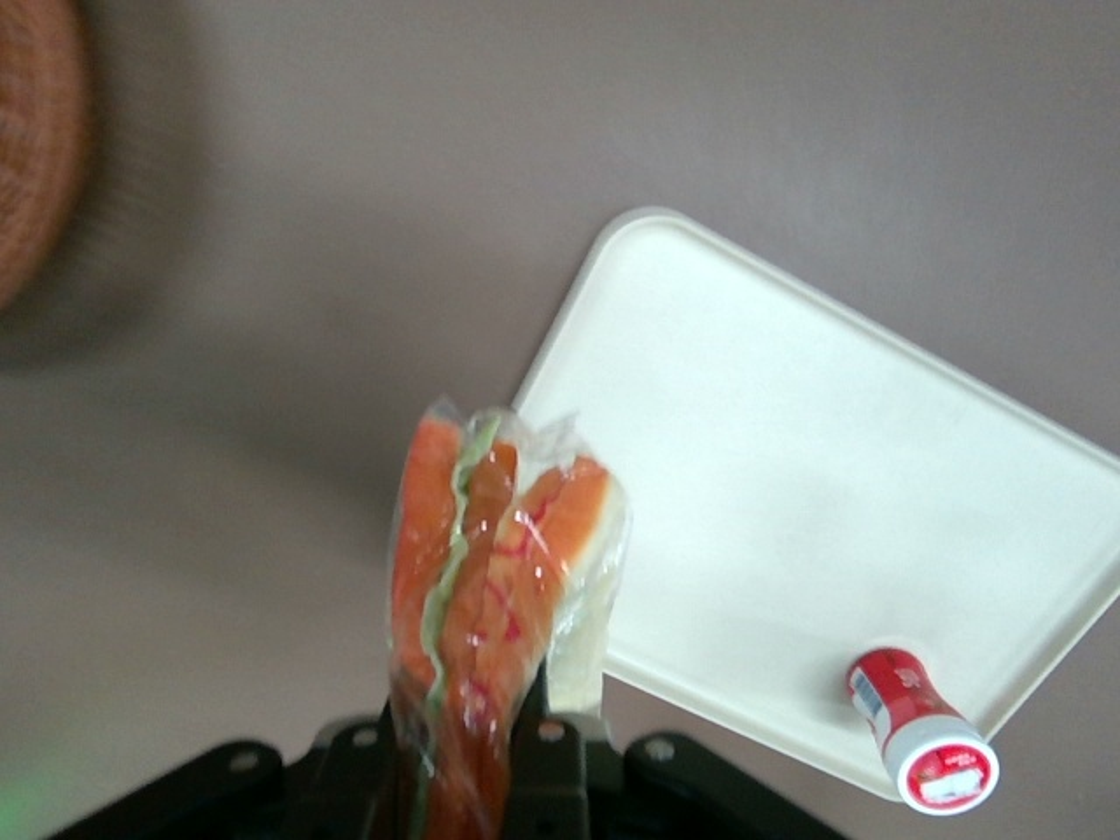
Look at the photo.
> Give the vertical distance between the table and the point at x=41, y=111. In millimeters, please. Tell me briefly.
Its height is 57 millimetres.
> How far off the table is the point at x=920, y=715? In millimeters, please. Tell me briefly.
Its height is 59 millimetres.
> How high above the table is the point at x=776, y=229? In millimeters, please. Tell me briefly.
Its height is 0 millimetres.
